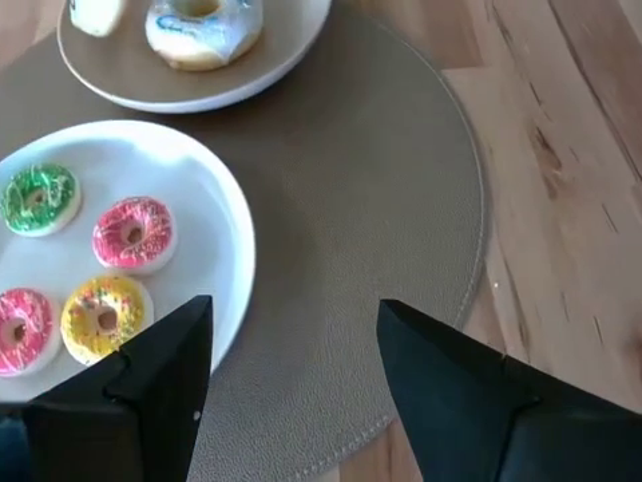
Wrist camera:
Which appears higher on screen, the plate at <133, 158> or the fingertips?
the plate at <133, 158>

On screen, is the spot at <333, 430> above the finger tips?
no

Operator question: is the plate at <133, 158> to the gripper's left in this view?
yes

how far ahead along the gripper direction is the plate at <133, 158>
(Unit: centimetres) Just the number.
19.2

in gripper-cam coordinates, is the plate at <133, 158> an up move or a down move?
up

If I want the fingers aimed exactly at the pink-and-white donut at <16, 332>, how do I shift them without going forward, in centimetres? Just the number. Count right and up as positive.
(-14.8, -7.1)

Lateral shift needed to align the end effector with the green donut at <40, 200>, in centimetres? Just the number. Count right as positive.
-15.1

